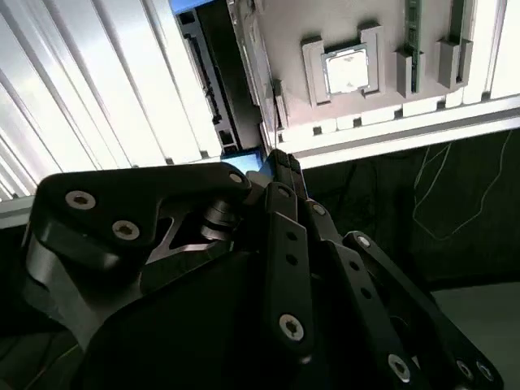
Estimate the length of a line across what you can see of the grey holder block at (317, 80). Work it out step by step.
Actual size ≈ 5.4 cm
Edges: (311, 39), (321, 103)
Size in the image = √((321 − 311)² + (103 − 39)²) = 65 px
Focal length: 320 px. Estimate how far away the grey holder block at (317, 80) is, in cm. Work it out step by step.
Distance = focal length × actual size / size in the image = 320 × 5.4 / 65 = 26.6 cm
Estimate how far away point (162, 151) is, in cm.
33.9
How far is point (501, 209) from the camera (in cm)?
141.5
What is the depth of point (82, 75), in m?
0.29
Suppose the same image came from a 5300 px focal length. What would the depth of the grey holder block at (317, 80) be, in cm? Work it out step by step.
Distance = focal length × actual size / size in the image = 5300 × 5.4 / 65 = 440.3 cm
